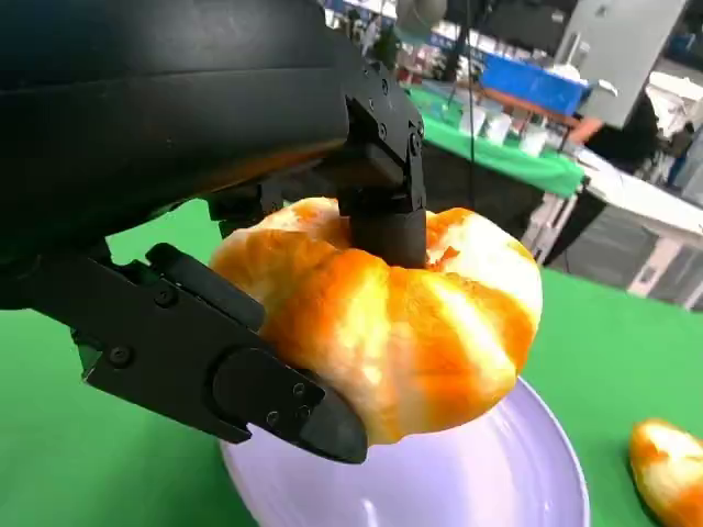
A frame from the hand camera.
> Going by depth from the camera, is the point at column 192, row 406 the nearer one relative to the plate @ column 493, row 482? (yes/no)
yes
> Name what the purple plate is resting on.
A green tabletop
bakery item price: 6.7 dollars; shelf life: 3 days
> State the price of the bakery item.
The bakery item costs 6.7 dollars.
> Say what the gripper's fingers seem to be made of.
They seem to be made of black plastic or metal.
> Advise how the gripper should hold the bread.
Gently, without squashing it
